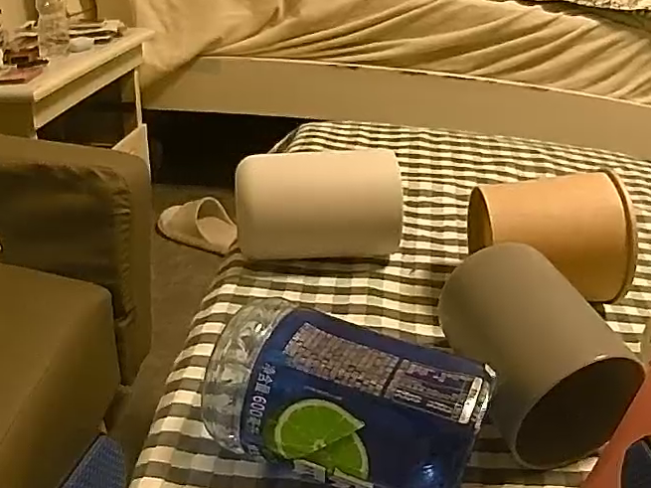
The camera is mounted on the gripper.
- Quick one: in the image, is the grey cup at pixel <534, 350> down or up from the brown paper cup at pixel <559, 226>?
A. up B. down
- B. down
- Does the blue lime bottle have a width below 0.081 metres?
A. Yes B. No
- A. Yes
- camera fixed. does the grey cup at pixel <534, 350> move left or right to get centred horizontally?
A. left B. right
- A. left
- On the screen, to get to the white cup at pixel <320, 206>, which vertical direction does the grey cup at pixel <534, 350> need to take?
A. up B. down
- A. up
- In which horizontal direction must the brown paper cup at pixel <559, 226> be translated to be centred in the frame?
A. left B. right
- A. left
